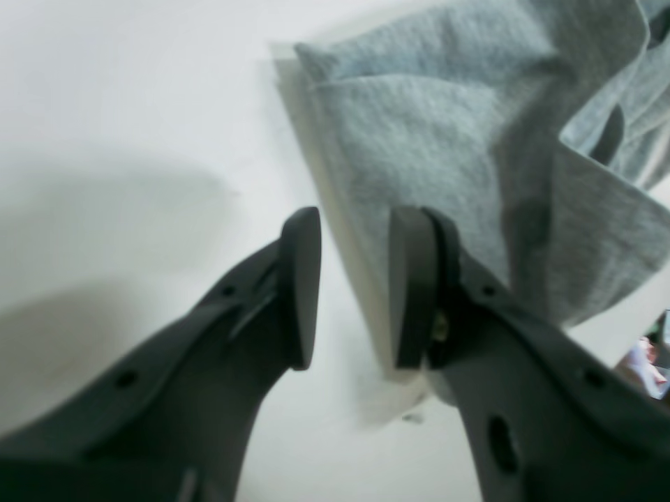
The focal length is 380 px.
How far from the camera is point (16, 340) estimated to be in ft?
0.44

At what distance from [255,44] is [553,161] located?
15.8cm

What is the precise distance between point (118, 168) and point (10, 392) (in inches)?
3.32

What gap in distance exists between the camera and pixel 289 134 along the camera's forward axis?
0.16 meters

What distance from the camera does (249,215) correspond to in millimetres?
160

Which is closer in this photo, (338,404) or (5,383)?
(5,383)

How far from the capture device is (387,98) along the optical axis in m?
0.17

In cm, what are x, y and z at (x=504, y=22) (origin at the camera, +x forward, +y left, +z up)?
(18.9, -8.7, 11.8)

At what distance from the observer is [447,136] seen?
0.19 metres

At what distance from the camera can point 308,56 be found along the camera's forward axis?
0.531ft

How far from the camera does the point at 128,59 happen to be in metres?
0.14

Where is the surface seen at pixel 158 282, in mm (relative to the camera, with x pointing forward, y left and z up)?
(149, 66, -12)

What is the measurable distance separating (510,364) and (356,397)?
0.425 feet

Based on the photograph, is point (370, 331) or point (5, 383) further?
point (370, 331)

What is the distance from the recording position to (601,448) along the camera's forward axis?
0.151 feet

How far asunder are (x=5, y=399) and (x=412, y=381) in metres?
0.16

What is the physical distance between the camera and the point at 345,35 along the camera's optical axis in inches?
6.69

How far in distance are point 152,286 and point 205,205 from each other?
3.7 cm

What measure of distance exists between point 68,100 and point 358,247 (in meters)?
0.12

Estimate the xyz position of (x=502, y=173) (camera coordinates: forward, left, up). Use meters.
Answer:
(0.199, -0.091, 0.042)
